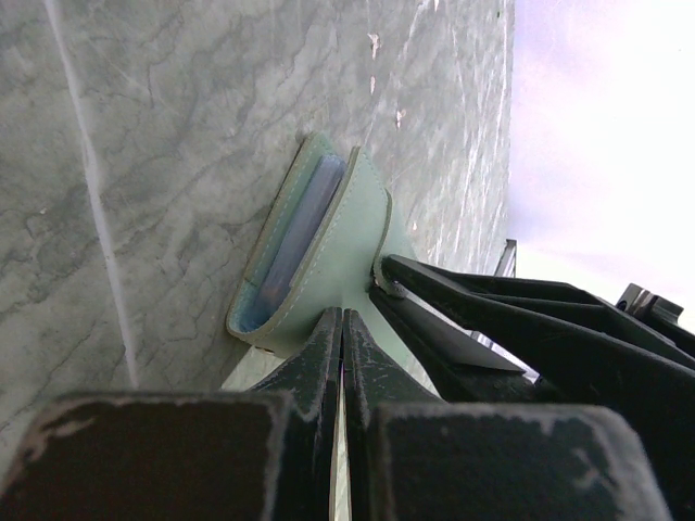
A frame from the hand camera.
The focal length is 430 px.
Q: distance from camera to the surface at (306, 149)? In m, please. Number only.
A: 0.144
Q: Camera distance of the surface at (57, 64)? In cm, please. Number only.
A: 8.0
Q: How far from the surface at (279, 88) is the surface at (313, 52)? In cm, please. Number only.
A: 2.3
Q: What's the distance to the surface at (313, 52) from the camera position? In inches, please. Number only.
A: 5.7
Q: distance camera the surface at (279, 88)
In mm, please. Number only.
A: 133
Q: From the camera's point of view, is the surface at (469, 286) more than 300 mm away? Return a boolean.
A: false
